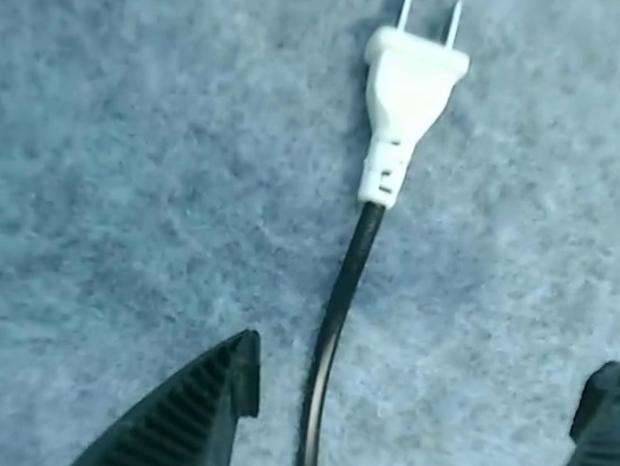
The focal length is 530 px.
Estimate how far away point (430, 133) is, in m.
0.135
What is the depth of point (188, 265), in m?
0.128
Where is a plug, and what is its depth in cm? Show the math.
Position in the image: (413, 75)
Edges: (368, 78), (438, 116)
Span in pixels = √((438 − 368)² + (116 − 78)²) = 80 px
True span ≈ 1.8 cm
Depth = focal length × true span ÷ span in pixels = 530 × 1.8 ÷ 80 = 11.9 cm
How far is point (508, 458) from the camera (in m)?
0.141
